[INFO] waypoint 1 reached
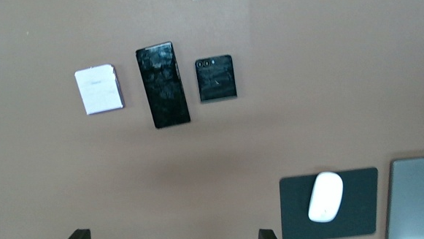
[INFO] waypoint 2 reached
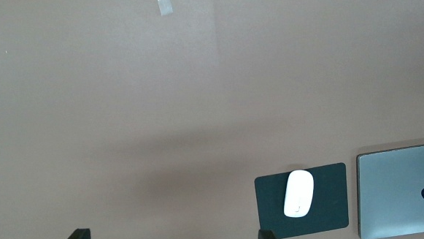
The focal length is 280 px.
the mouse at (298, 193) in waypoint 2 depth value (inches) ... 25
